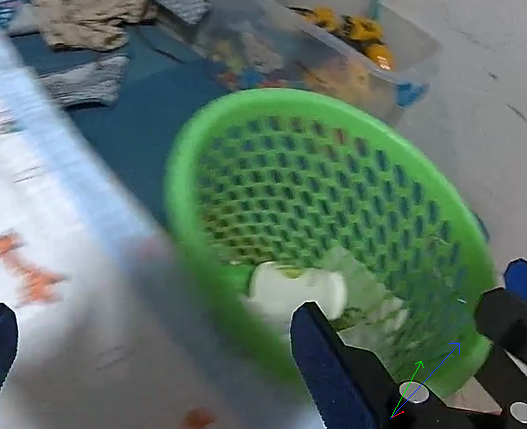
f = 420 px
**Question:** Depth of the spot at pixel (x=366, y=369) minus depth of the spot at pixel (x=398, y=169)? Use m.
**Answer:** approximately -0.305 m

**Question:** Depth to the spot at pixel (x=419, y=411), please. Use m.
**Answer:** approximately 0.073 m

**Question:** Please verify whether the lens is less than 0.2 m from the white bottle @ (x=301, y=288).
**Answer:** no

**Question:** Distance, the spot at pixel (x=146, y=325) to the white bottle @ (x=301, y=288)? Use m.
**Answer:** approximately 0.259 m

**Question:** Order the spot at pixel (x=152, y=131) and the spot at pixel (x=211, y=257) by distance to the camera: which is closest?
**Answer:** the spot at pixel (x=211, y=257)

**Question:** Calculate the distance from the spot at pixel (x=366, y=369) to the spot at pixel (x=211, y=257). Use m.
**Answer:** approximately 0.142 m

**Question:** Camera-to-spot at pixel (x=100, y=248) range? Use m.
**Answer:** approximately 0.219 m

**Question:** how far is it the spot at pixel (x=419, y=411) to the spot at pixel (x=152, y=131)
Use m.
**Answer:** approximately 0.718 m

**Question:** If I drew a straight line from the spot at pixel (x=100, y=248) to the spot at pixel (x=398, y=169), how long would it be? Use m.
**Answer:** approximately 0.286 m

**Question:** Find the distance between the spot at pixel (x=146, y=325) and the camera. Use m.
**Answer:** approximately 0.202 m

